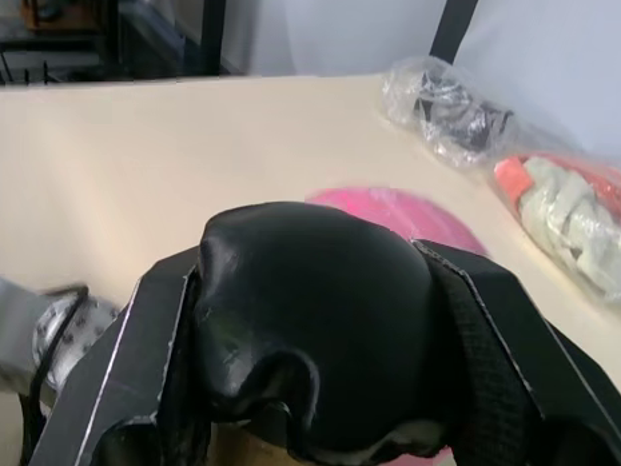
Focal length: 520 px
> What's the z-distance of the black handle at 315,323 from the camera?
about 2.6 inches
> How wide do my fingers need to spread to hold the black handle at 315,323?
about 1.4 inches
